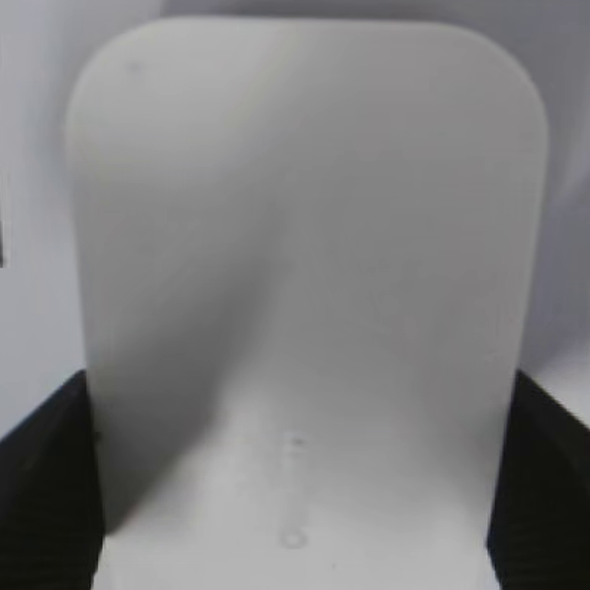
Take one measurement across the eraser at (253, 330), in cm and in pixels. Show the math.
Actual size ≈ 5.7 cm
Opposite edges: (87, 330), (521, 330)
Size in pixels = 521 - 87 = 434 px
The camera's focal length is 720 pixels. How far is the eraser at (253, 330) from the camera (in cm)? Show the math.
Depth = focal length * actual size / size in pixels = 720 * 5.7 / 434 = 9.5 cm
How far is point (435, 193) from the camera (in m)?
0.087
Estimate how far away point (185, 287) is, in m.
0.092
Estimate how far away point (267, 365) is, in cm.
9.6
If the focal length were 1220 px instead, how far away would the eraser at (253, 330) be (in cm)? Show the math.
Depth = focal length * actual size / size in pixels = 1220 * 5.7 / 434 = 16.0 cm
